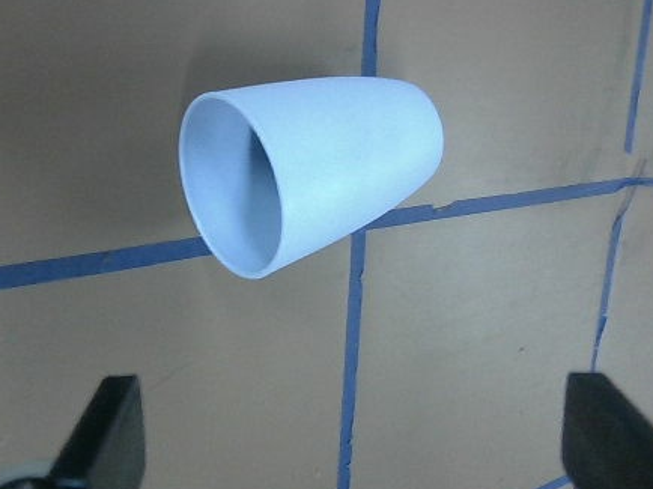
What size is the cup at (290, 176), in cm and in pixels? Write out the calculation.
Actual span: about 12.0 cm
Endpoints: (185, 192), (441, 154)
Apparent span = sqrt((441 - 185)^2 + (192 - 154)^2) = 259 px
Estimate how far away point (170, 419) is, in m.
0.350
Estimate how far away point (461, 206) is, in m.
0.431
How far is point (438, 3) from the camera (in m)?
0.386
